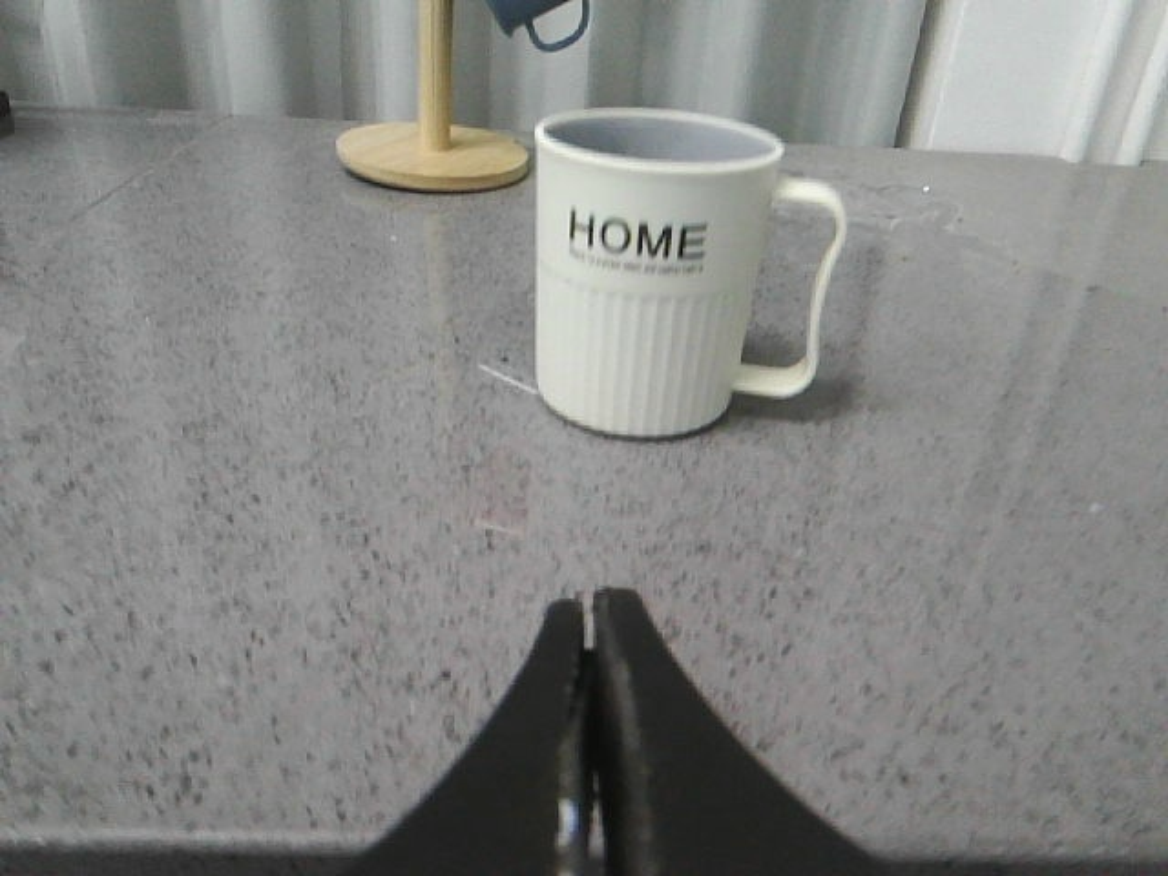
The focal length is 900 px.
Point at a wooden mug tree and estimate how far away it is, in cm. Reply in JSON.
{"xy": [427, 156], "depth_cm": 58.8}
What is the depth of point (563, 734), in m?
0.081
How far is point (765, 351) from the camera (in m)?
0.395
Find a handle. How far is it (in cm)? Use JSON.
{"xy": [789, 382], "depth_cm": 33.5}
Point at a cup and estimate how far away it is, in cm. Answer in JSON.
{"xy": [654, 199], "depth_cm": 27.6}
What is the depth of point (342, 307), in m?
0.404
